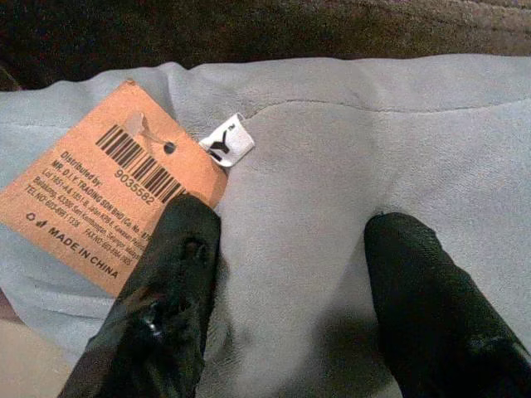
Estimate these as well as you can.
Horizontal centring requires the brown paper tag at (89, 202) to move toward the right.
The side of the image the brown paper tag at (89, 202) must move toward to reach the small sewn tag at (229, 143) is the right.
